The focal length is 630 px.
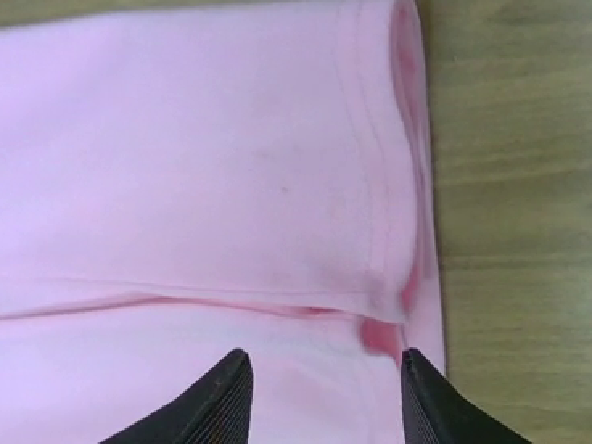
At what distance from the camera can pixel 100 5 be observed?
22.8 cm

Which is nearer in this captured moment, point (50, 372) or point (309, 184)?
point (309, 184)

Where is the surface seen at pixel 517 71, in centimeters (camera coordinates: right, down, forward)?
(6.6, -4.5, 18.7)

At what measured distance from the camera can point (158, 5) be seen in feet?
0.724

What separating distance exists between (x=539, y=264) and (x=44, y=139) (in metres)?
0.186

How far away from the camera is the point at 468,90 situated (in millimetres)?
193

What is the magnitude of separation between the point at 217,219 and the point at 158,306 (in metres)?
0.047

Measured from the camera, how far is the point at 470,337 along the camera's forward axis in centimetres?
21.1

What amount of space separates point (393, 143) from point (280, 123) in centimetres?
4.0

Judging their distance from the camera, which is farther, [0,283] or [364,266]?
[0,283]

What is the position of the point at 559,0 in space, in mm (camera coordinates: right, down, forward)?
(75, -63, 179)

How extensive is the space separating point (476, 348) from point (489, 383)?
1.4 centimetres

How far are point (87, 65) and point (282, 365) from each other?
12.9cm

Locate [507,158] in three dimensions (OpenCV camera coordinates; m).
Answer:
(0.066, -0.020, 0.194)

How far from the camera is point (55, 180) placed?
25.2 cm

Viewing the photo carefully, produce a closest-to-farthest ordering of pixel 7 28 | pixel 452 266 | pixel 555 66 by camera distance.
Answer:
pixel 555 66 → pixel 452 266 → pixel 7 28

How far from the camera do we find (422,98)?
0.648 feet

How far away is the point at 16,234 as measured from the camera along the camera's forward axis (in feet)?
0.867

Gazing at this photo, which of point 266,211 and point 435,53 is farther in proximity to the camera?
point 266,211

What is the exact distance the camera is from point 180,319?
0.249 meters

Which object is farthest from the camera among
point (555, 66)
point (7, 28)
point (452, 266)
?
point (7, 28)

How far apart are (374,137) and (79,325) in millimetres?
148

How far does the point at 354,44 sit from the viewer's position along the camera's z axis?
0.650ft
